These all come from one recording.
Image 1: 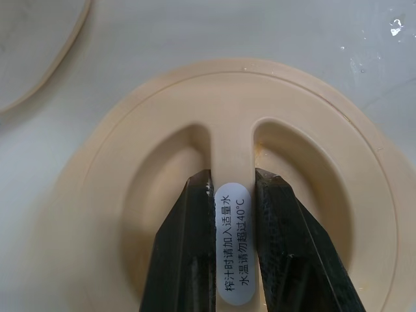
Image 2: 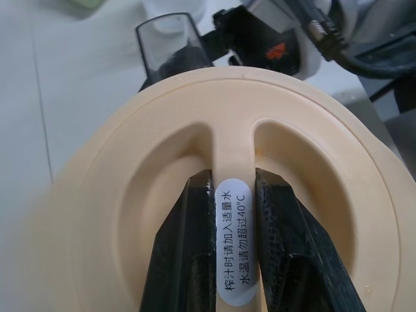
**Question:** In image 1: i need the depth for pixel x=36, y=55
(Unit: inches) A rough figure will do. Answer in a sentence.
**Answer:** The depth at pixel x=36, y=55 is 5 in.

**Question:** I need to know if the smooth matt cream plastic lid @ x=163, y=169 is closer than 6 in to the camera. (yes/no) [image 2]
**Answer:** Yes

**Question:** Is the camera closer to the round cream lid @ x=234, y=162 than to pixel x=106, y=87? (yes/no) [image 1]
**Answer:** Yes

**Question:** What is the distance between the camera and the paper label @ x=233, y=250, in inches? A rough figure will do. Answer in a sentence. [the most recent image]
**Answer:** From where the picture was taken, the paper label @ x=233, y=250 is about 3 in away.

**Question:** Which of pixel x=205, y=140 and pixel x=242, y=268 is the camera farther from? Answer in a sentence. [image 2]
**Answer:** Given pixel x=205, y=140 and pixel x=242, y=268, the farther one from the lens is pixel x=205, y=140.

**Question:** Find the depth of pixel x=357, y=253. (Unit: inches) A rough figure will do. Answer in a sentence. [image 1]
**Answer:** The depth at pixel x=357, y=253 is 4 in.

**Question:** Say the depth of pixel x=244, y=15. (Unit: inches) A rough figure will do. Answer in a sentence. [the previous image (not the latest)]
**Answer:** Relative to the camera, pixel x=244, y=15 sits at a depth of 5 in.

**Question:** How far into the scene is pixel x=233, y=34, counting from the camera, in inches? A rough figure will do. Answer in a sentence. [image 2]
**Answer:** The distance from the camera to pixel x=233, y=34 is 7 in.

